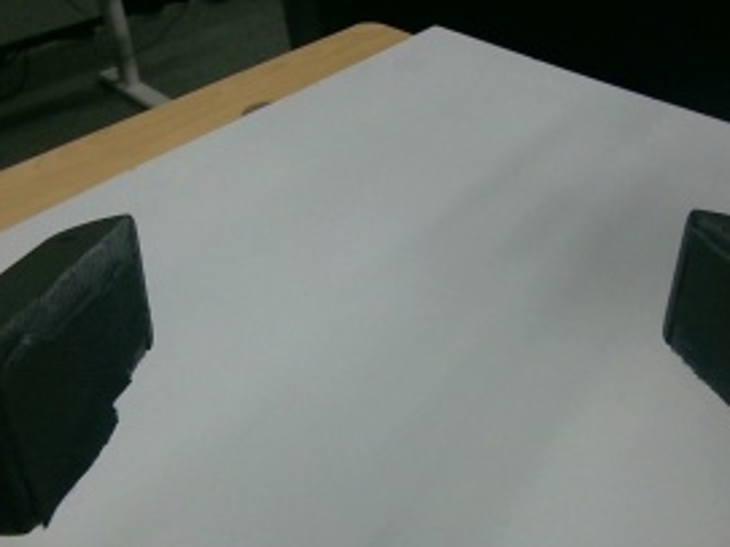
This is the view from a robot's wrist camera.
Does the spot at pixel (x=227, y=79) fall at a range of less than 33 inches from the camera?

yes

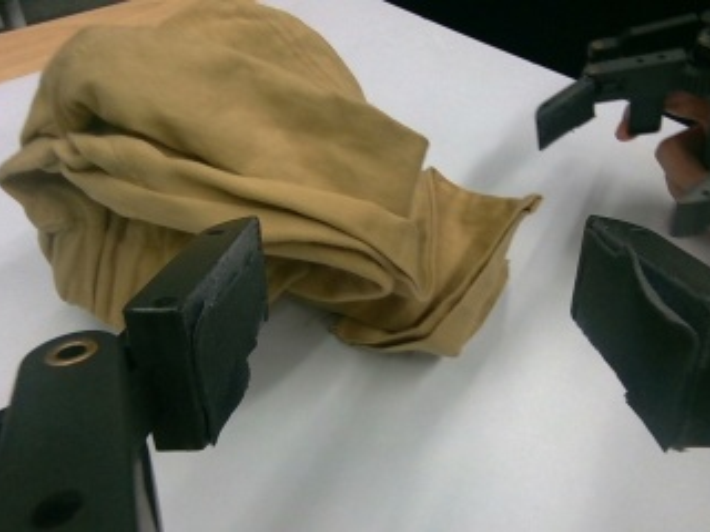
Does the spot at pixel (x=262, y=158) fall at a range of less than 3 inches from the camera?

no

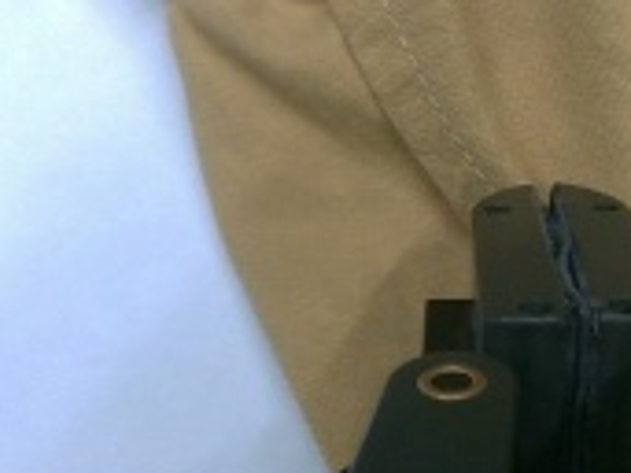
Does the spot at pixel (x=363, y=271) fall at a range of less than 2 inches from the camera?

no

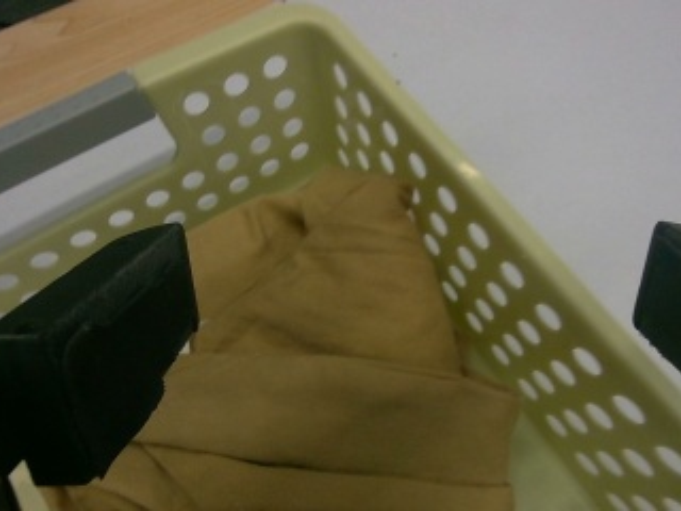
Does the spot at pixel (x=56, y=60) fall at a range of less than 15 inches from the camera?

yes

